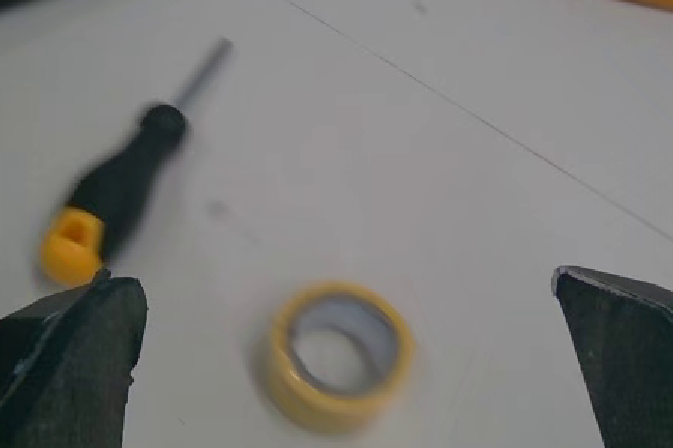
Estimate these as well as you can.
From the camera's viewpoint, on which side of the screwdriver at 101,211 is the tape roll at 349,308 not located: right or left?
left
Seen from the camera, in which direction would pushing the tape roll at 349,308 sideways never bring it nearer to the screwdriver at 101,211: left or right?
right
